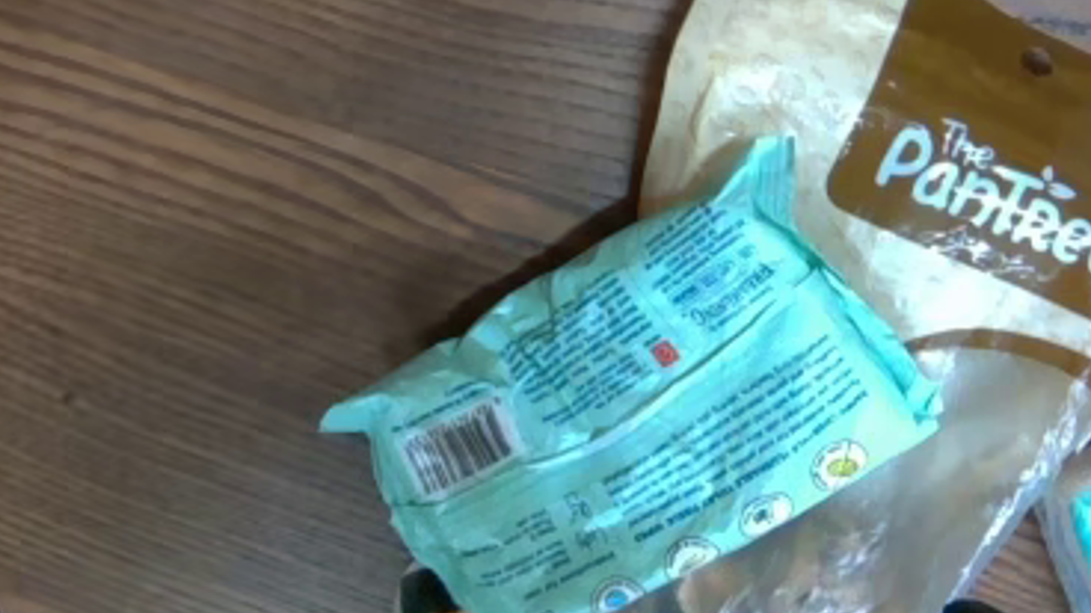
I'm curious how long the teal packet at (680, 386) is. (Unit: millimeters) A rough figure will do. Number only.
115
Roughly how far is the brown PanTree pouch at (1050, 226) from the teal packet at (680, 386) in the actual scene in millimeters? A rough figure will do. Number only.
86
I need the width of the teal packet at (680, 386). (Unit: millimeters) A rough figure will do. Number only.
73
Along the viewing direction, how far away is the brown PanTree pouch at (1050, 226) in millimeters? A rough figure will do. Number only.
205
